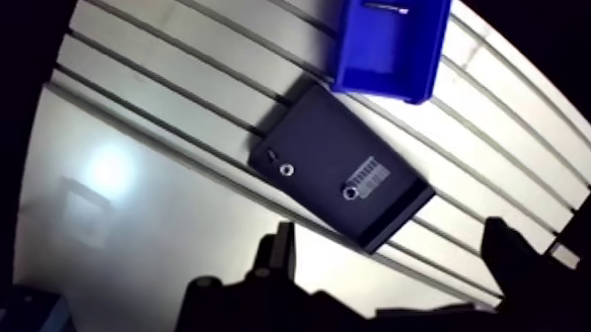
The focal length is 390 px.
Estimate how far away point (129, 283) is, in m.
0.544
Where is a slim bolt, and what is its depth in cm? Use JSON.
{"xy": [386, 7], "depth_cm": 40.4}
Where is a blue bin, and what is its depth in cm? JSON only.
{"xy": [386, 57], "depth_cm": 43.8}
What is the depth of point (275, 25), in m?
0.417
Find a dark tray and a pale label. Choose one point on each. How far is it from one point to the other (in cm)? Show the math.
Dark tray: at (320, 142), depth ≈ 47.5 cm
Pale label: at (368, 175), depth ≈ 49.5 cm
Gap in the image plane ≈ 7.3 cm
Depth gap = 49.5 − 47.5 = 2.0 cm
Straight-line distance = √(gap in the image plane² + depth gap²) = √(7.3² + 2.0²) = 7.6 cm
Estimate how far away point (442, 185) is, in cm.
51.5
